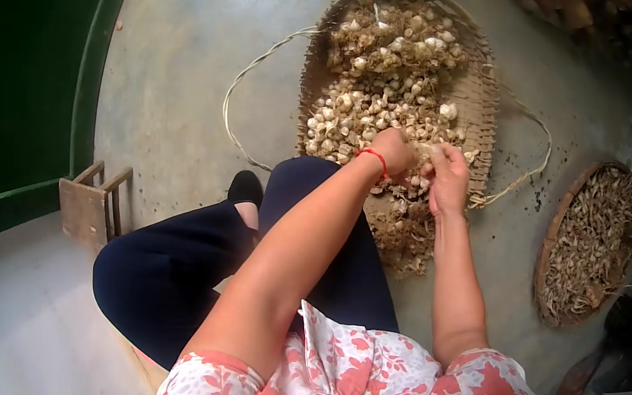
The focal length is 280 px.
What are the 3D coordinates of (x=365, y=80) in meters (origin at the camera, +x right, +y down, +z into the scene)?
(0.104, -0.256, 0.564)

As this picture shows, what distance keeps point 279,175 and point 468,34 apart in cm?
47.9

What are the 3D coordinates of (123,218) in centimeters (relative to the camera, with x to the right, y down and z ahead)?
(-62.5, 6.9, 74.1)

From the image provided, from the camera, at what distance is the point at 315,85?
540mm

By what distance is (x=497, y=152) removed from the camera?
57.3 centimetres

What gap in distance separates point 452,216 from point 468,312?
15.4 centimetres

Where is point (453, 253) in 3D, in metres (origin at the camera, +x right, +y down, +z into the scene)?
(0.207, 0.087, 0.381)

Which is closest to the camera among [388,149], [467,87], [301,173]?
[388,149]

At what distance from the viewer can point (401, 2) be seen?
433 mm

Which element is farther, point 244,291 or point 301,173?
point 301,173

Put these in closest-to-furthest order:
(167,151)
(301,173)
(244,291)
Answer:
(244,291), (301,173), (167,151)

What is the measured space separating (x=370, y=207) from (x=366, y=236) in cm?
26.7

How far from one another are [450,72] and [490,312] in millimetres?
706

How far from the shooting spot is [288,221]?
281mm

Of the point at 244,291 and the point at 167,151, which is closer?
the point at 244,291

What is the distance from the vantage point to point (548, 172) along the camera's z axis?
1.843ft

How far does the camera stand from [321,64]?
53.0cm

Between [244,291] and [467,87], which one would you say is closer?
[244,291]

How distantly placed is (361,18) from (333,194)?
36.8 cm

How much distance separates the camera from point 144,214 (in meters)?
0.723

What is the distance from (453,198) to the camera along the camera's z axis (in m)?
0.384

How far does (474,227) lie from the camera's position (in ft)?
2.063

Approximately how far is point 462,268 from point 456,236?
50mm
